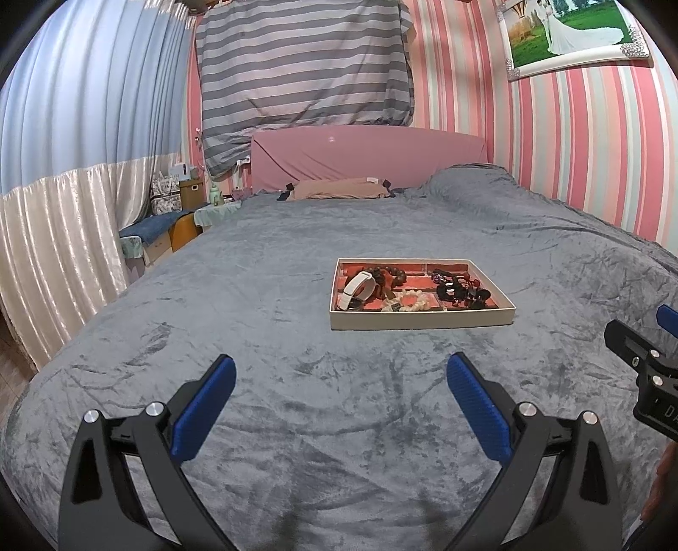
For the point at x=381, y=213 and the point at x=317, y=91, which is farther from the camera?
point at x=317, y=91

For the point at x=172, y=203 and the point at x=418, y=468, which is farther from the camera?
point at x=172, y=203

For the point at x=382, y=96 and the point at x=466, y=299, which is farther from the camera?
point at x=382, y=96

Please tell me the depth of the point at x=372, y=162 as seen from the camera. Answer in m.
1.90

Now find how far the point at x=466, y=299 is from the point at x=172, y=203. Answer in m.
2.16

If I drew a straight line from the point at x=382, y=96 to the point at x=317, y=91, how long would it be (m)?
0.51

